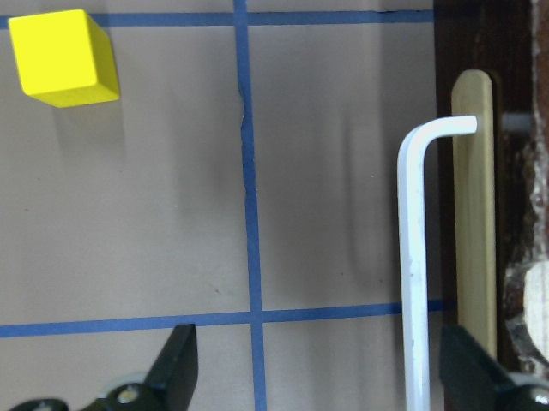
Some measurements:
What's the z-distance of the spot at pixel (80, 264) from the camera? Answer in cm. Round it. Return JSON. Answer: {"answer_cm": 32}
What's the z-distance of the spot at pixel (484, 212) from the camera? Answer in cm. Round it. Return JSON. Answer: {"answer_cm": 17}
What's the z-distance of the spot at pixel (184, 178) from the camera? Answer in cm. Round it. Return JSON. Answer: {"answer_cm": 32}
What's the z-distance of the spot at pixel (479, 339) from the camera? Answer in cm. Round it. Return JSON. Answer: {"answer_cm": 18}
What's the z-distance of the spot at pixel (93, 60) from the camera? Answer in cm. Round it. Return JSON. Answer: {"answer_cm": 26}
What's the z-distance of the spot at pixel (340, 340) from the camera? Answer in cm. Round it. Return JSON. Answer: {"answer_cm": 34}
